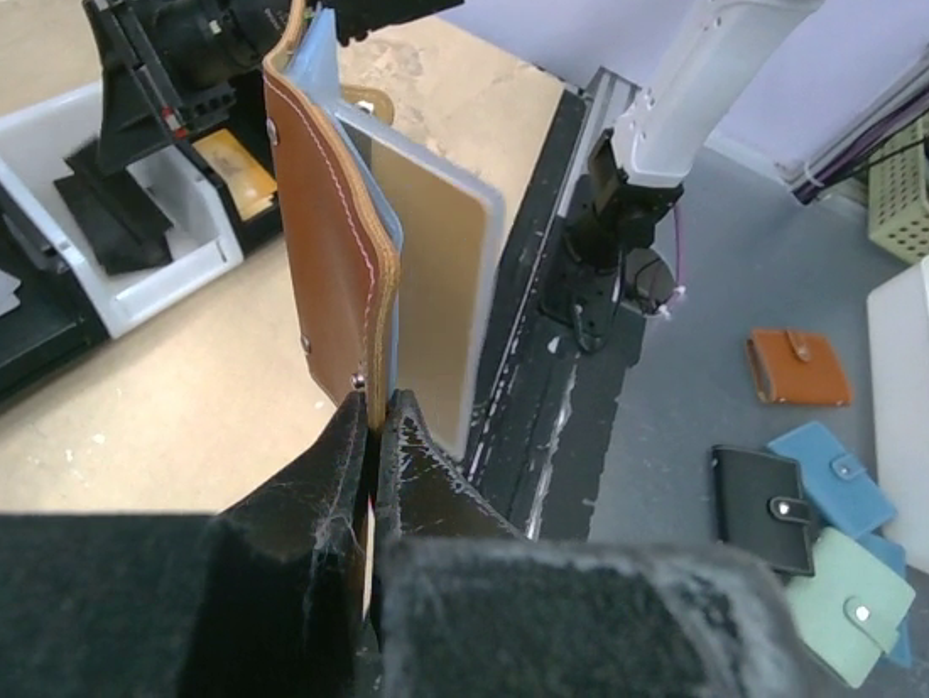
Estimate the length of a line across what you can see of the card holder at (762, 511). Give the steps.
True size ≈ 8.3 cm
Opposite edges: (716, 514), (809, 507)
Size in the image = √((809 - 716)² + (514 - 507)²) = 93 px
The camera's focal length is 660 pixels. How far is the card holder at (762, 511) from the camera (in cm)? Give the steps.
Distance from the camera = focal length × true size / size in the image = 660 × 8.3 / 93 = 58.9 cm
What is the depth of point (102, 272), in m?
0.534
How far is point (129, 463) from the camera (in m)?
0.477
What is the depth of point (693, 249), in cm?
74.2
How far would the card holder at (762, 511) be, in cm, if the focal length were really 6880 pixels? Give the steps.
Distance from the camera = focal length × true size / size in the image = 6880 × 8.3 / 93 = 614.0 cm
